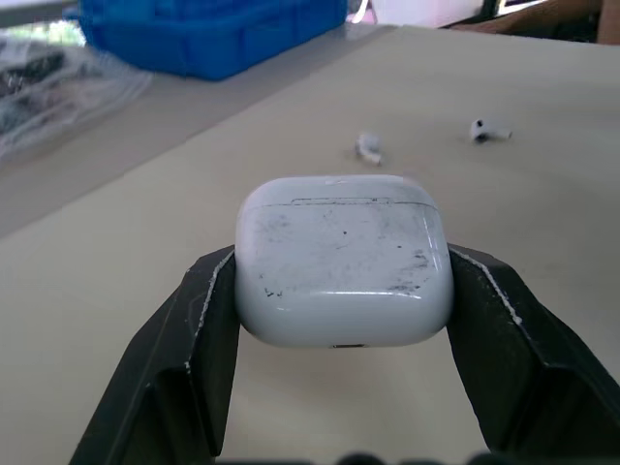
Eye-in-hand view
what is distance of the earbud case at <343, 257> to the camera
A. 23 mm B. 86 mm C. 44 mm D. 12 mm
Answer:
B
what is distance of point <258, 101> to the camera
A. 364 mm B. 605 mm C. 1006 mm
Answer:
A
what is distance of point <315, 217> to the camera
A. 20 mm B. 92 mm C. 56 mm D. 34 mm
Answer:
B
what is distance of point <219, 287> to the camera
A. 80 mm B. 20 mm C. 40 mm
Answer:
A
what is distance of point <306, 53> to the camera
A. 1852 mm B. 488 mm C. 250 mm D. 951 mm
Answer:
B
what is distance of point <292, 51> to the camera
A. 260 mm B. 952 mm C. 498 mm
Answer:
C
